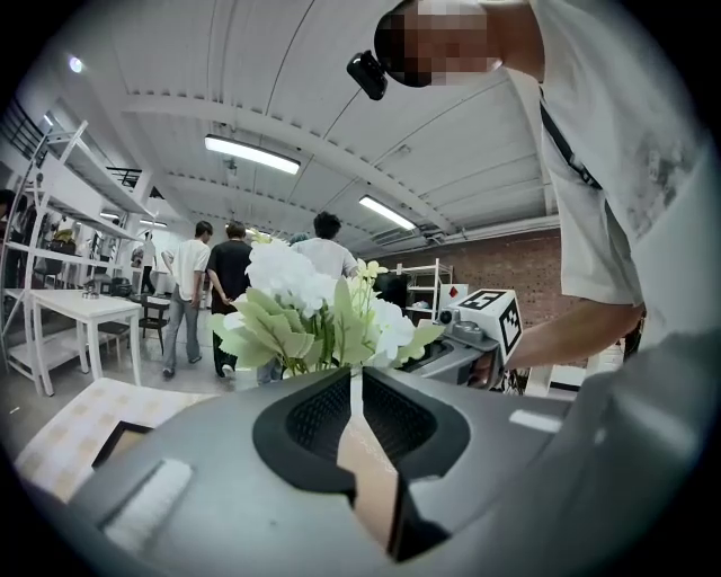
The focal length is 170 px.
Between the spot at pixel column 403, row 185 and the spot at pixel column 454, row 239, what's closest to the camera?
The spot at pixel column 403, row 185.

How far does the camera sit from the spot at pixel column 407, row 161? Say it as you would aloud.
One hundred ninety-eight centimetres.

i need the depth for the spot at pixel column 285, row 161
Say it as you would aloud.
One hundred seventy-eight centimetres.

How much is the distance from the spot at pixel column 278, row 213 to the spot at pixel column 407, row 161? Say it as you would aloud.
Three hundred forty centimetres.

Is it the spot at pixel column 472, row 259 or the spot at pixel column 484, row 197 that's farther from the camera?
The spot at pixel column 472, row 259.

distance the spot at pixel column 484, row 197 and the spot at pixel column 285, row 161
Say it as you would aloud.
Three hundred two centimetres.

